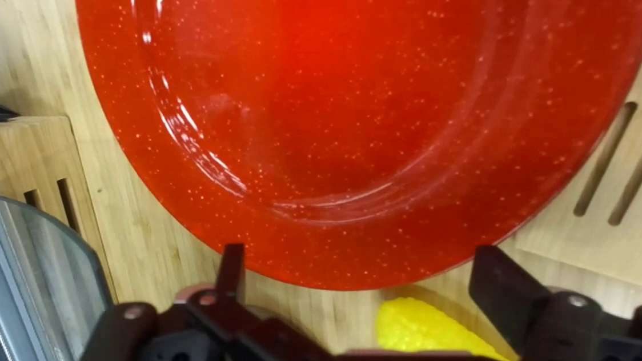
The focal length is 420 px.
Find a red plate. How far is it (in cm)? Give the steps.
Location: (353, 133)
Endpoints: (120, 144), (594, 144)
Span in the image = 594 - 120 = 474 px
Actual span: about 24.2 cm
Distance from the camera = focal length * actual span / span in the image = 420 * 24.2 / 474 = 21.4 cm
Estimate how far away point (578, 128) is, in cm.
15.2
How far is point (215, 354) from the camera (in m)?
0.114
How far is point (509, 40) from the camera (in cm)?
16.1
